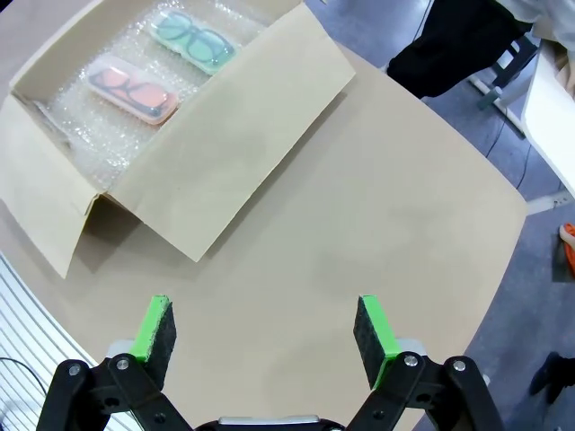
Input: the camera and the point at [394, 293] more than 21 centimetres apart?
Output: Yes
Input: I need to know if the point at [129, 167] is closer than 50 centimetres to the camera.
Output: Yes
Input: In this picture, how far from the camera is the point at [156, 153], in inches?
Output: 12.3 inches
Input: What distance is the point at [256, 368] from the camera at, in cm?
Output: 37.3 centimetres
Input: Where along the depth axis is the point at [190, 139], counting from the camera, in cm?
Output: 33.0 centimetres
